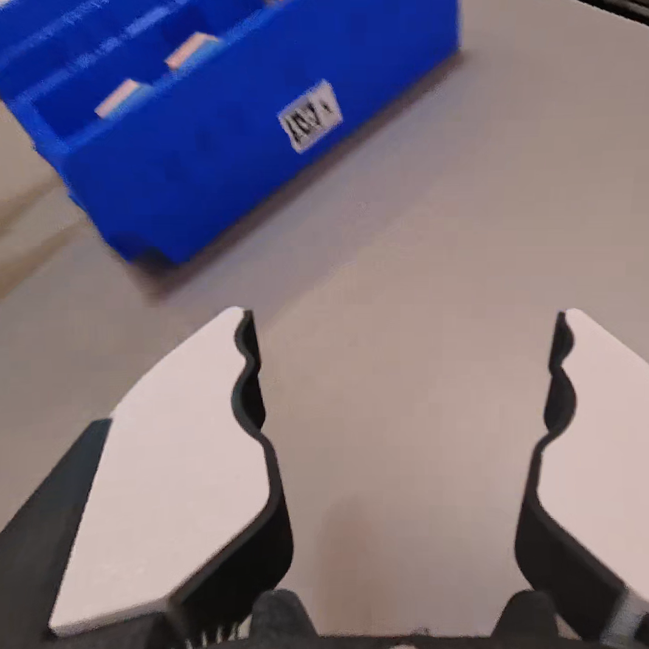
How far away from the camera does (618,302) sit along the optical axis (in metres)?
0.226

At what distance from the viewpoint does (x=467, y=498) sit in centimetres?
20.8

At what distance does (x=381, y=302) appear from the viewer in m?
0.277

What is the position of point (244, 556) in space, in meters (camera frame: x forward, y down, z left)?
(0.070, 0.032, 0.010)

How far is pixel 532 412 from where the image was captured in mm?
215

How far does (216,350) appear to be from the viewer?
11.1 cm

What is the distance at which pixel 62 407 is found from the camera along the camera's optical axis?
318 mm

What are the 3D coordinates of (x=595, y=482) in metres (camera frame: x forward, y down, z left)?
(0.069, 0.025, -0.042)

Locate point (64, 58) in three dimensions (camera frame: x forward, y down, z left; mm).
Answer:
(416, -200, 190)

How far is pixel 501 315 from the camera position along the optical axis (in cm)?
24.6

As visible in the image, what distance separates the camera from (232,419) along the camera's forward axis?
0.299 ft

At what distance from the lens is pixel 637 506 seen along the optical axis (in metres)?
0.065
